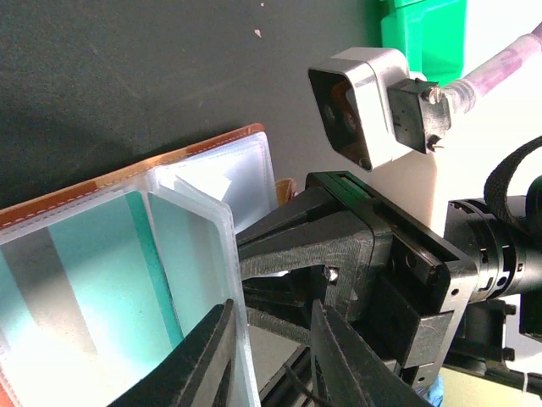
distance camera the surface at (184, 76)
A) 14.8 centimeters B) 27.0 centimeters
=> A
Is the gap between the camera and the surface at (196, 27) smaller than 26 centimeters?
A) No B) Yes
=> B
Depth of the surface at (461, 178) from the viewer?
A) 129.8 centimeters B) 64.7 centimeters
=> B
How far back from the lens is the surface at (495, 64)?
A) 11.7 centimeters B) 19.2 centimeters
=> A
